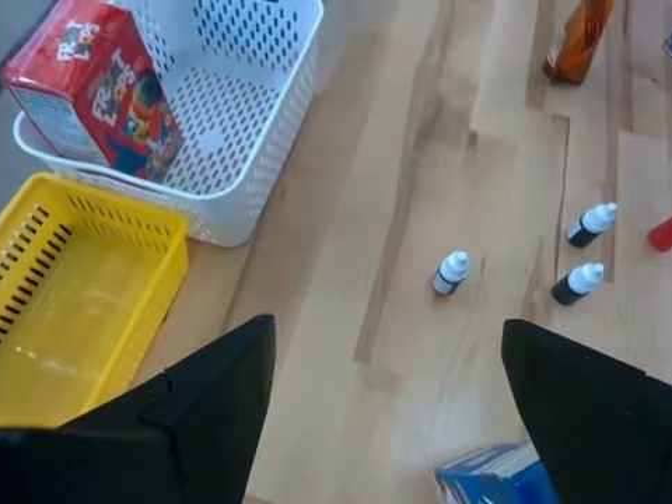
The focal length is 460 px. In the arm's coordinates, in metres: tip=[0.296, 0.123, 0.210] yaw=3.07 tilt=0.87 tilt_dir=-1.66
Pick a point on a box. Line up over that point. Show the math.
Box: pixel (80, 77)
Where the gripper would land: (363, 448)
Gap right in the picture: about -0.152 m
Gap up in the picture: about 0.164 m
Picture right, in the arm's axes = (cos(yaw), sin(yaw)) = (cos(3.07), sin(3.07)) = (-0.997, 0.072)
Picture up, in the arm's axes = (-sin(yaw), cos(yaw)) = (-0.072, -0.997)
Move = gap right * picture right + gap up * picture up = -0.152 * (-0.997, 0.072) + 0.164 * (-0.072, -0.997) = (0.140, -0.174) m
Goal = tip + move = (0.296, 0.123) + (0.140, -0.174) = (0.436, -0.051) m
Distance to move = sqrt(0.140^2 + (-0.174)^2) = 0.223 m
Lined up before moving (within 0.02 m)? 0.223 >= 0.02, so no
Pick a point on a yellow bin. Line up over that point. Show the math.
Yellow bin: pixel (24, 349)
Where the gripper would land: (363, 448)
Gap right in the picture: about -0.224 m
Gap up in the picture: about 0.058 m
Picture right, in the arm's axes = (cos(yaw), sin(yaw)) = (cos(3.07), sin(3.07)) = (-0.997, 0.072)
Picture up, in the arm's axes = (-sin(yaw), cos(yaw)) = (-0.072, -0.997)
Move = gap right * picture right + gap up * picture up = -0.224 * (-0.997, 0.072) + 0.058 * (-0.072, -0.997) = (0.219, -0.074) m
Goal = tip + move = (0.296, 0.123) + (0.219, -0.074) = (0.515, 0.049) m
Distance to move = sqrt(0.219^2 + (-0.074)^2) = 0.231 m
Lined up before moving (within 0.02 m)? 0.231 >= 0.02, so no
